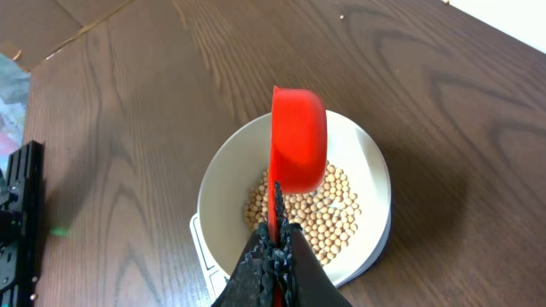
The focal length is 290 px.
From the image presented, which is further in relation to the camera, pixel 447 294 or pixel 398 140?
pixel 398 140

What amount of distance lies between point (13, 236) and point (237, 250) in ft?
1.357

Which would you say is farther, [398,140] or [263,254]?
[398,140]

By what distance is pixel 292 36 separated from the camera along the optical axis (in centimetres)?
49.1

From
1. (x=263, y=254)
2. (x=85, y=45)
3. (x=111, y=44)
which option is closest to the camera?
(x=263, y=254)

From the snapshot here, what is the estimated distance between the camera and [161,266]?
36.6cm

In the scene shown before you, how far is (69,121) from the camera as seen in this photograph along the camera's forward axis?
1.966ft

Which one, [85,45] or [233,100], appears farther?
[85,45]

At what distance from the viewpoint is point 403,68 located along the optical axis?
0.387 m

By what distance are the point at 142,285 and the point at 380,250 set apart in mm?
291

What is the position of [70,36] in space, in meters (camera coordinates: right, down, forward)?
(-0.569, -0.328, 0.790)

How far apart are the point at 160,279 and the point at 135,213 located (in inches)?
4.45

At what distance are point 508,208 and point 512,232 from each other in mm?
23

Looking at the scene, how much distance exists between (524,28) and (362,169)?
278mm

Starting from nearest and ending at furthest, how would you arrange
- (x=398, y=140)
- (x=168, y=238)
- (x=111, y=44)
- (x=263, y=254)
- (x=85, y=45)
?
(x=263, y=254), (x=398, y=140), (x=168, y=238), (x=111, y=44), (x=85, y=45)

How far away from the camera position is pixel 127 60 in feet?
2.084

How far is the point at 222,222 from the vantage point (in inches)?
10.95

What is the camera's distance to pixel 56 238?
450mm

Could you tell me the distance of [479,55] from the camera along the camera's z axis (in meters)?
0.359

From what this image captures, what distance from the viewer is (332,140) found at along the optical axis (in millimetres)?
289

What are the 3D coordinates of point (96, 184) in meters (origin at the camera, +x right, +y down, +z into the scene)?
(-0.296, 0.052, 0.478)

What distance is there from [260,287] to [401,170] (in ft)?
0.972

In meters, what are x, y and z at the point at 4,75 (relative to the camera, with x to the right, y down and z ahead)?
(-0.766, -0.223, 0.798)
